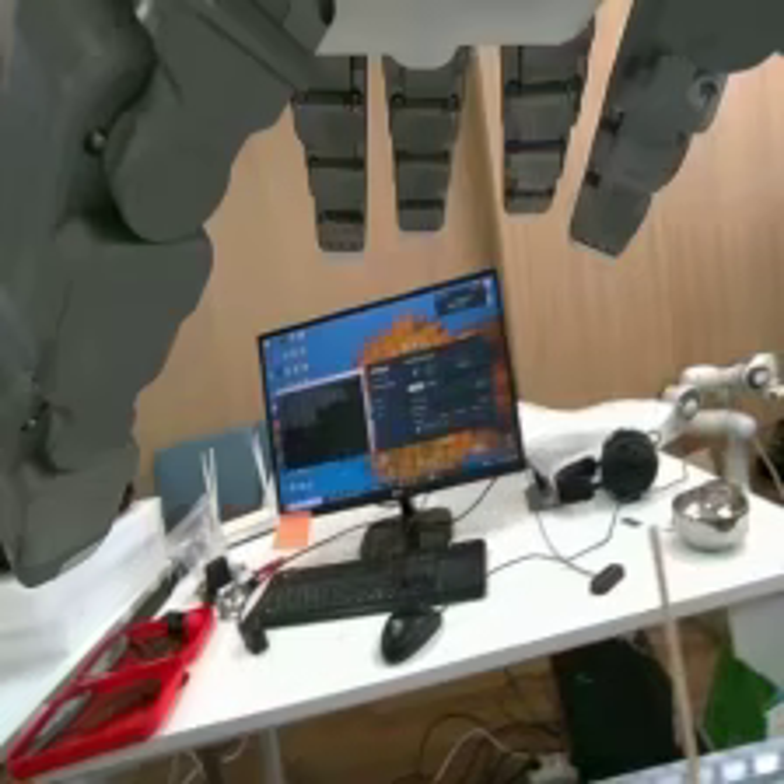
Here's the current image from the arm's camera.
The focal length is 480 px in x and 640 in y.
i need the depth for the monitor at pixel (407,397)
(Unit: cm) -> 103.6 cm.
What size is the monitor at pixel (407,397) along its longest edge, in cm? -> 53.8 cm.
